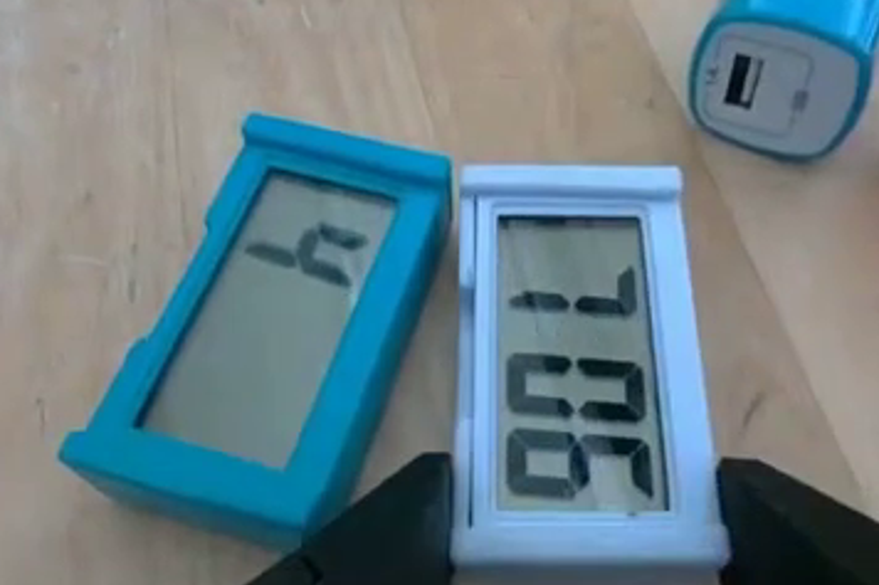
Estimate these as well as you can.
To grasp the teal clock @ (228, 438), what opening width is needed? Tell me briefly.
Width-wise, the teal clock @ (228, 438) comes in at 3.4 centimetres.
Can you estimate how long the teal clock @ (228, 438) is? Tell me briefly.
The physical length of the teal clock @ (228, 438) comes to roughly 6.1 centimetres.
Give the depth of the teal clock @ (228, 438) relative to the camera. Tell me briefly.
The teal clock @ (228, 438) sits 10.7 centimetres from the camera.
